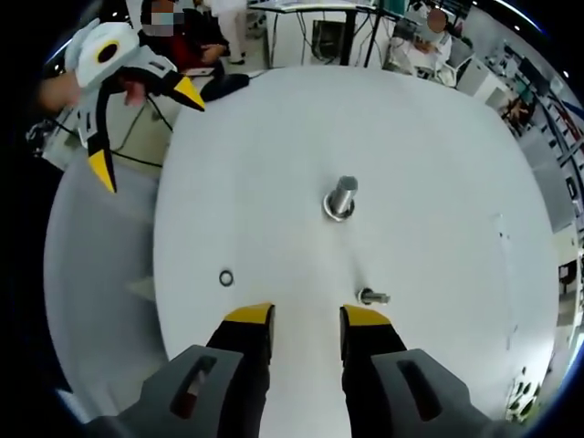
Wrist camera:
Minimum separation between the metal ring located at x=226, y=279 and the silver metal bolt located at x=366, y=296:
0.135m
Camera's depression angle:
70 deg
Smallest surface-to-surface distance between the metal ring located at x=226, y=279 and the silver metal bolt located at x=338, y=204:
0.125m
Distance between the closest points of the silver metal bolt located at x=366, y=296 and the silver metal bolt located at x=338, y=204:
0.077m
